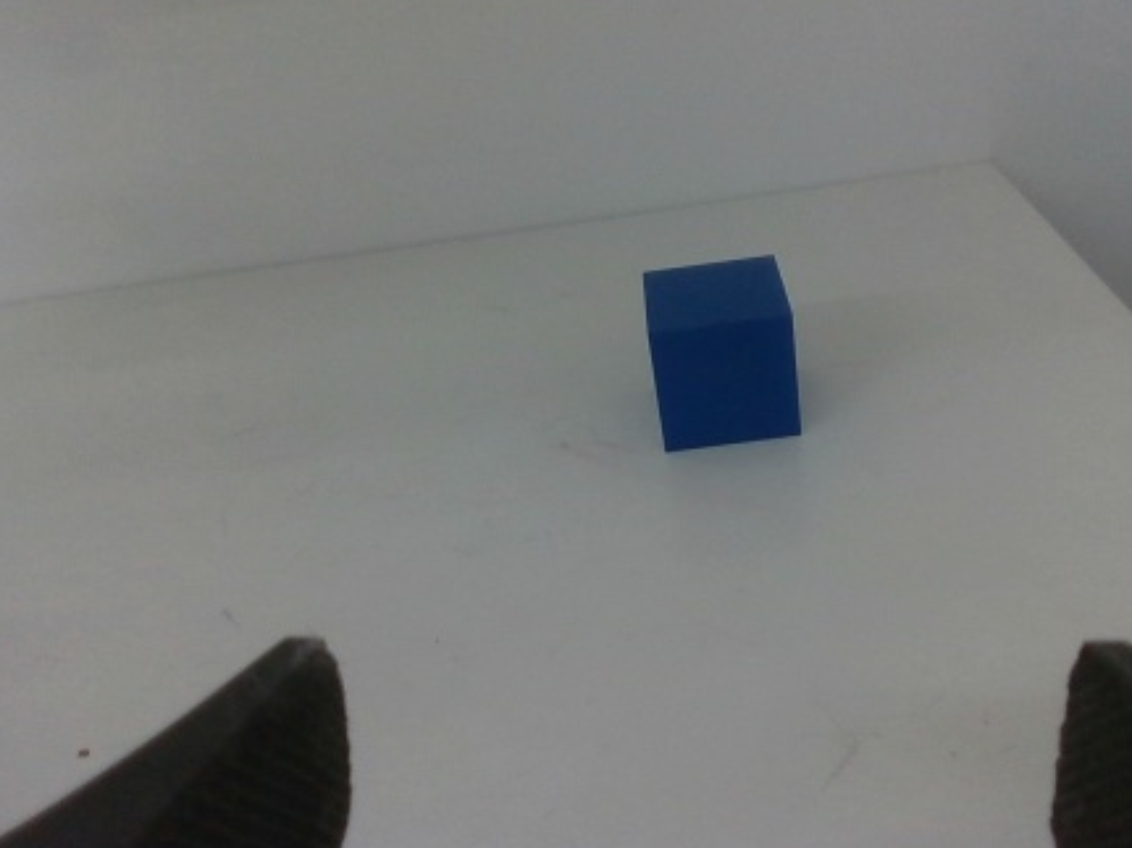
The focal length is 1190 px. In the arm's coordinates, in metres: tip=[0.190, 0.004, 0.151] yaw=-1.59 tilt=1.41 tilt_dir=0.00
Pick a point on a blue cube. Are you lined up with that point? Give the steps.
Blue cube: at (720, 358)
Going straight down, the gripper lands: below the picture
Gap right in the picture ≈ 0.009 m
Gap up in the picture ≈ 0.280 m
Picture right, in the arm's axes = (cos(yaw), sin(yaw)) = (cos(-1.59), sin(-1.59)) = (-0.019, -1.000)
Picture up, in the arm's axes = (-sin(yaw), cos(yaw)) = (1.000, -0.019)
Move = gap right · picture right + gap up · picture up = 0.009 · (-0.019, -1.000) + 0.280 · (1.000, -0.019) = (0.280, -0.014) m
New position = tip + move = (0.190, 0.004) + (0.280, -0.014) = (0.470, -0.010) m
Length of the move = √(0.280² + (-0.014)²) = 0.280 m
Lined up (within 0.02 m)? 0.280 ≥ 0.02, so no
